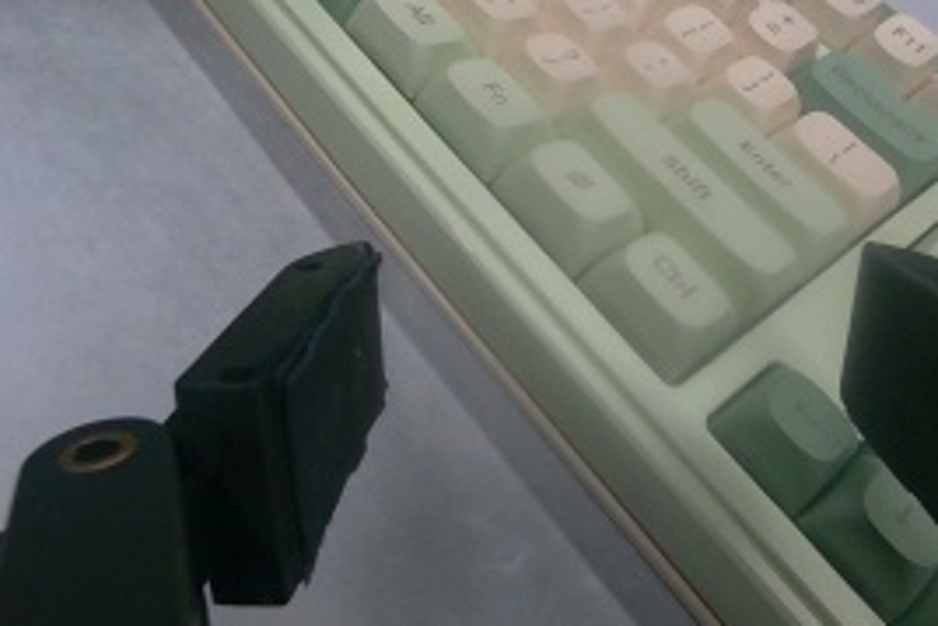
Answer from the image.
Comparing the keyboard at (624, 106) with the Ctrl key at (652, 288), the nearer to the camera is the Ctrl key.
